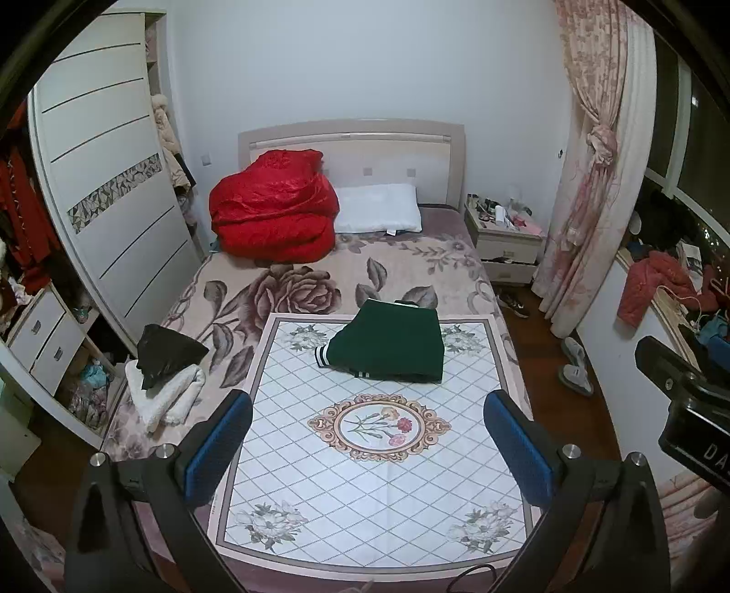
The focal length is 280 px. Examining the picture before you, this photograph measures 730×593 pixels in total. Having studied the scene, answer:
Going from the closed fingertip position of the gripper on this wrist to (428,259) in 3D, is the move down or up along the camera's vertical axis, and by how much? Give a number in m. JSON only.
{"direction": "up", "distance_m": 0.264}

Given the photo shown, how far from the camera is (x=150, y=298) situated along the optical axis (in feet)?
4.532

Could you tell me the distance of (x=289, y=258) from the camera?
1221 millimetres

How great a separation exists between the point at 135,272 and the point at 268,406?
4.239 ft

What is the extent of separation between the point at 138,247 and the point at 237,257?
71.6 centimetres

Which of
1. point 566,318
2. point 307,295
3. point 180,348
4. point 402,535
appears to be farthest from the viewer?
point 566,318

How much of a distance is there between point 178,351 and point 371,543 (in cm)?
82.0

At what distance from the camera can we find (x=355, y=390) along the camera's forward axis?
0.801 metres

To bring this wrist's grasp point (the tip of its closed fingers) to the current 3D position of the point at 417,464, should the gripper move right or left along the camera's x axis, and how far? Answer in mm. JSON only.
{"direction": "right", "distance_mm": 128}

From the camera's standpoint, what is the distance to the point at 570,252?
4.076ft

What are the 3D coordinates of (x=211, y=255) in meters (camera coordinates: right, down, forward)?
(-0.854, -0.297, 1.347)

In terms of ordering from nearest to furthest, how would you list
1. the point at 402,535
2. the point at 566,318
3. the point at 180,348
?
the point at 402,535, the point at 180,348, the point at 566,318

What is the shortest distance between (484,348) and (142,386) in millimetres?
1140

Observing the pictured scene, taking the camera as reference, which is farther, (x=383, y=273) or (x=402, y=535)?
(x=383, y=273)

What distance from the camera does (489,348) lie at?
2.888 feet

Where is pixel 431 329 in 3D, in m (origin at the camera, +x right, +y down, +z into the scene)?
(0.205, 0.064, 0.879)

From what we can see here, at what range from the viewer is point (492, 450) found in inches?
24.85

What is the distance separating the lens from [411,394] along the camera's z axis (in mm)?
784

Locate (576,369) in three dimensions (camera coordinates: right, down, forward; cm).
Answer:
(115.0, 33.2, 119.3)

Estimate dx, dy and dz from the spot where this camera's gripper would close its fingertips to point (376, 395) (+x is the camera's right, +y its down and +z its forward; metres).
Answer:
(0.026, 0.216, 0.658)

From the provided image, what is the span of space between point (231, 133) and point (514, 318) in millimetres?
2197

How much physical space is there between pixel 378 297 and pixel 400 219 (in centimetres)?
54.9

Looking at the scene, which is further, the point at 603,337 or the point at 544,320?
the point at 544,320

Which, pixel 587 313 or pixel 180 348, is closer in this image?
pixel 180 348

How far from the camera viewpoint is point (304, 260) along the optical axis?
1243 millimetres

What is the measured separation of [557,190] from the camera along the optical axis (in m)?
1.358

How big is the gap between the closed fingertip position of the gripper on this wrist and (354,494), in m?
0.613
